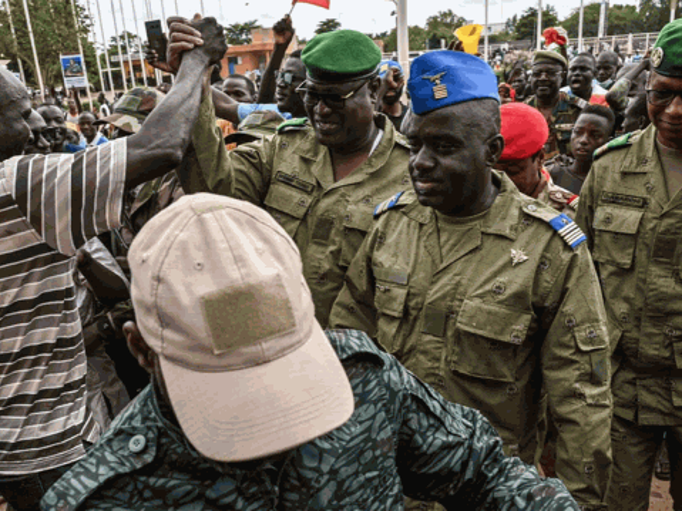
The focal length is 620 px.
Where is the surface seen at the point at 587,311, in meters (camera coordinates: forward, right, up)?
(2.00, 0.79, -0.18)

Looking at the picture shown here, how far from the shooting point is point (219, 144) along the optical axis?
8.79 ft

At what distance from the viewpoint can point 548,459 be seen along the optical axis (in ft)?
11.2

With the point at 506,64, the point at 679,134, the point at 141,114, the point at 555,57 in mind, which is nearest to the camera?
the point at 679,134

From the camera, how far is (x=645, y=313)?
8.85 feet

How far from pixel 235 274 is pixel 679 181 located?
238 centimetres

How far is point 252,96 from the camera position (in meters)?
6.75

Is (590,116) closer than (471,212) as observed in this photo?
No

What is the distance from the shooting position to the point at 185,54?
2.29 meters

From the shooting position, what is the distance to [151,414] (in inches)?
46.7

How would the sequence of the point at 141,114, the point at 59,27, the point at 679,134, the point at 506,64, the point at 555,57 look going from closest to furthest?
the point at 679,134, the point at 141,114, the point at 555,57, the point at 506,64, the point at 59,27

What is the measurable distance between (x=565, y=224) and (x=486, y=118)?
459 mm

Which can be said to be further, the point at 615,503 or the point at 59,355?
the point at 615,503

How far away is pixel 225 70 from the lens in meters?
48.9

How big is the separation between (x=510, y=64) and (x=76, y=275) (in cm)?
1524

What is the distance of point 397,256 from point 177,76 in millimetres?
1038

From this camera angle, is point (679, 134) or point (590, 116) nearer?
point (679, 134)

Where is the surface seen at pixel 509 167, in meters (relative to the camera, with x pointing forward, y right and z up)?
(3.27, 0.89, 0.47)

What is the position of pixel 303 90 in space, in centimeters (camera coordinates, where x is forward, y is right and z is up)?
(297, -18, 79)

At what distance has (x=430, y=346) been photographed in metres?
2.22

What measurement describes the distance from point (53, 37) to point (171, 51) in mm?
36296

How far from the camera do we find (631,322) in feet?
8.99

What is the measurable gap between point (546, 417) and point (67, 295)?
77.6 inches
